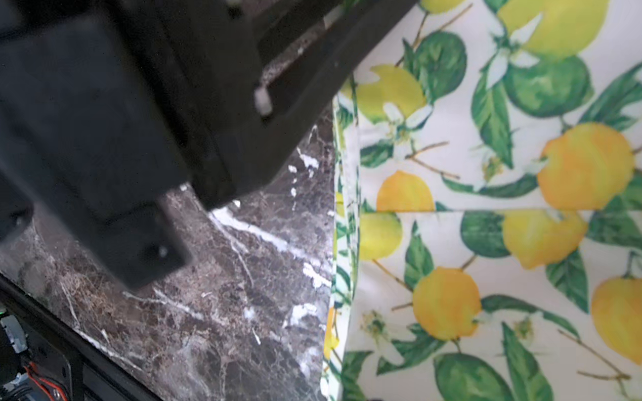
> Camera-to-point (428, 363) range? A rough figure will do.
About 4in.
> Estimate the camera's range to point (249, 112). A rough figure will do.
It's roughly 3in from the lens.
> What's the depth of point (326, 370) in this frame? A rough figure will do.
It's about 7in away.
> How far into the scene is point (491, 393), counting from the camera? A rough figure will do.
It's 4in away.
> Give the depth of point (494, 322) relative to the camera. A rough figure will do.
It's 4in away.
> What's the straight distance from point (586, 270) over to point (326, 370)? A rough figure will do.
That's roughly 5in.
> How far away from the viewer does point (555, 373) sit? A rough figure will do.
About 4in from the camera.
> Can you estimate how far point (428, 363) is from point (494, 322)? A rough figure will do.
1in or so.
